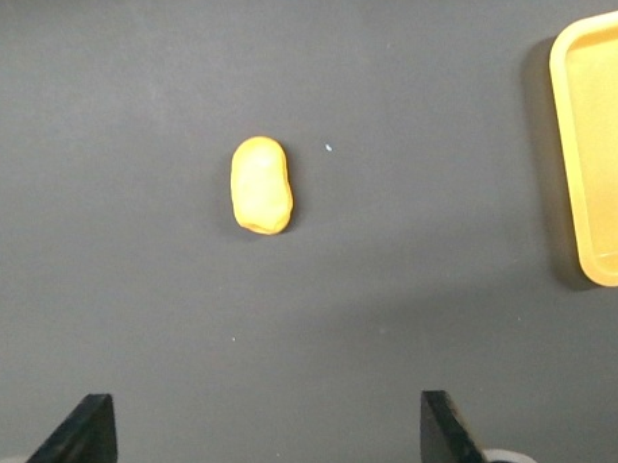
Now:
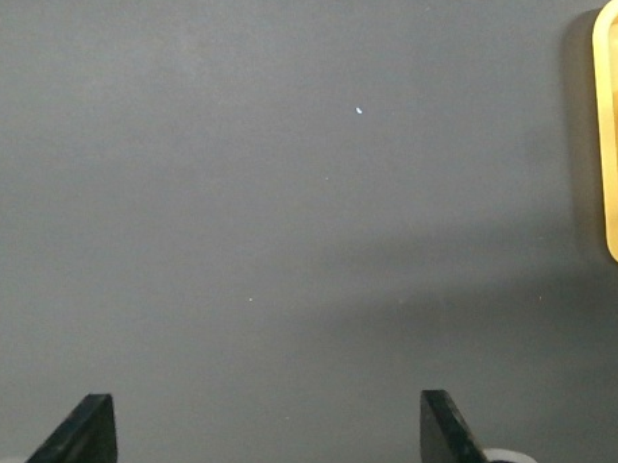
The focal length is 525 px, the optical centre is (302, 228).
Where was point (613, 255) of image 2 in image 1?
[586, 273]
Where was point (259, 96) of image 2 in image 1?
[230, 139]
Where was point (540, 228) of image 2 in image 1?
[513, 251]
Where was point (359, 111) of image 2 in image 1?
[329, 148]
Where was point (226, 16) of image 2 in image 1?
[192, 64]
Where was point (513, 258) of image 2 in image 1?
[489, 282]
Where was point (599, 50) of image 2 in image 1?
[556, 78]
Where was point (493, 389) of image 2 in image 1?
[479, 411]
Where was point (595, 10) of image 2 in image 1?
[551, 38]
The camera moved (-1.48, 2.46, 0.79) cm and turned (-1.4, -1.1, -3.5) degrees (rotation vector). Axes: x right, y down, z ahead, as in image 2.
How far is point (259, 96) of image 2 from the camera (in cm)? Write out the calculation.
Same point in image 1: (230, 139)
Lens distortion: small
Corrected for the turn = (230, 139) rotated by (1.4, 1.1, 3.5) degrees = (246, 122)
Disparity in y = 122 - 96 = 26 px
Pixels from centre = 122 - 228 = -106 px
Depth = (focal length × move down - pixels from centre × move ahead) / disparity = (525 × 2.46 - (-106) × 0.79) / 26 = (1291.5 - (-83.74)) / 26 = 1375.24 / 26 = 52.9 cm
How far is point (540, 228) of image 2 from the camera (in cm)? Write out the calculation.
Same point in image 1: (513, 251)
Lens distortion: small
Corrected for the turn = (513, 251) rotated by (1.4, 1.1, 3.5) degrees = (523, 252)
Disparity in y = 252 - 228 = 24 px
Pixels from centre = 252 - 228 = 24 px
Depth = (focal length × move down - pixels from centre × move ahead) / disparity = (525 × 2.46 - 24 × 0.79) / 24 = (1291.5 - 18.96) / 24 = 1272.54 / 24 = 53.0 cm
